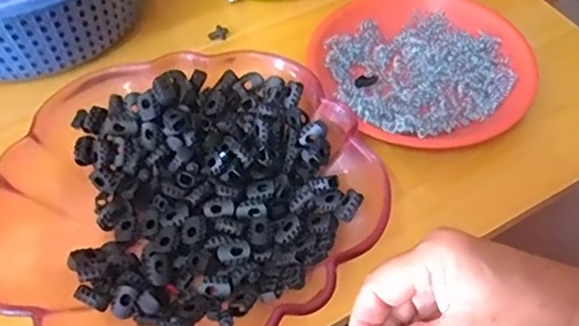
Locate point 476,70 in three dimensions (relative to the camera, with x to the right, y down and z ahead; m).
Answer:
(0.167, -0.082, 0.499)

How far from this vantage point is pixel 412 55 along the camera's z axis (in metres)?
0.52

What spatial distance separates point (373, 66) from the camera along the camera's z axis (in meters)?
0.52

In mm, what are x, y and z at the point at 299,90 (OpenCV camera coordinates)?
(9, -55, 440)

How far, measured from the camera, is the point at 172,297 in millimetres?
387

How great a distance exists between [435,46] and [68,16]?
1.018 feet

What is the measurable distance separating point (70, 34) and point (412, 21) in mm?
302

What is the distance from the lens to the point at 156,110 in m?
0.44

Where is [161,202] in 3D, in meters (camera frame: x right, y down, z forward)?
(-0.090, 0.029, 0.424)

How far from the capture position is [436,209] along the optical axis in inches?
16.87

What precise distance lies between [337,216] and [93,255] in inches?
6.52

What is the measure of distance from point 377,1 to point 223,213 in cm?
27.2

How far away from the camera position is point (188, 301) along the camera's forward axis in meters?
0.38

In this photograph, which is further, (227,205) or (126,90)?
(126,90)

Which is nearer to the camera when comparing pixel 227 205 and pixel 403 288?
pixel 403 288

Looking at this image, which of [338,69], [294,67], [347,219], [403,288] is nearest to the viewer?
[403,288]

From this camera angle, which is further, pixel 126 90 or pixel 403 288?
pixel 126 90

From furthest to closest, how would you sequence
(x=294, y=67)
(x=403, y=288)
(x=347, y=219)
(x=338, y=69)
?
(x=338, y=69), (x=294, y=67), (x=347, y=219), (x=403, y=288)

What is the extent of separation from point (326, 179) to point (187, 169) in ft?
0.33

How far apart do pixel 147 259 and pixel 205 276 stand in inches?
1.58

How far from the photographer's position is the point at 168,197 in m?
0.42

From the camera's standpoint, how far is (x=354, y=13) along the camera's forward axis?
1.790 ft

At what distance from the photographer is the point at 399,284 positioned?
0.885ft
